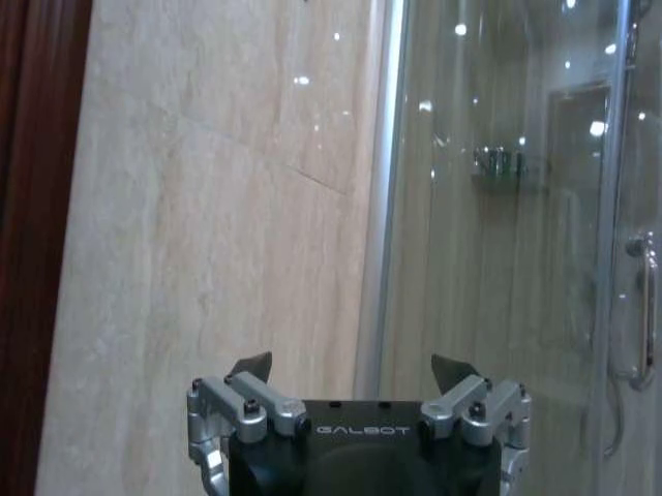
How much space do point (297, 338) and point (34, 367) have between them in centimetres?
32.9

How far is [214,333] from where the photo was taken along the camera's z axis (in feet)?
1.406

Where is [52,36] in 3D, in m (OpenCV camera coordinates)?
(-0.239, -0.135, 0.283)

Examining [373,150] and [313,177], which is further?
[373,150]

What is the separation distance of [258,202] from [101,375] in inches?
9.37

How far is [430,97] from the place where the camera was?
0.678 meters

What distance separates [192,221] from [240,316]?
0.117 metres

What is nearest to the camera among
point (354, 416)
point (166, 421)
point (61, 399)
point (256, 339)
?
point (354, 416)

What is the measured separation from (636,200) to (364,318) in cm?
44.6

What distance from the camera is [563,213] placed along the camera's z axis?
1.698 ft

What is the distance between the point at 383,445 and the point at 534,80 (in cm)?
61.8

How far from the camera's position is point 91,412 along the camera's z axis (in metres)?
0.328

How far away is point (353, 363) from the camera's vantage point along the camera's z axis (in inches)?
26.23

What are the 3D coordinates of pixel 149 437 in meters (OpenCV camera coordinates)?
(-0.207, 0.157, 0.371)

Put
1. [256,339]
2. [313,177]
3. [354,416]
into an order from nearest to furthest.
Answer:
[354,416], [256,339], [313,177]

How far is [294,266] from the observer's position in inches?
20.98

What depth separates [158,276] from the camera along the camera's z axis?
37.2 cm

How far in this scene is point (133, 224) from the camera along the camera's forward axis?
0.351 metres

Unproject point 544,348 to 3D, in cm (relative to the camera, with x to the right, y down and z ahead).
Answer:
(32.1, 11.4, 51.1)

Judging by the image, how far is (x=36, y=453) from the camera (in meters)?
0.285

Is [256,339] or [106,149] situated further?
[256,339]

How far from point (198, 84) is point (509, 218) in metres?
0.497
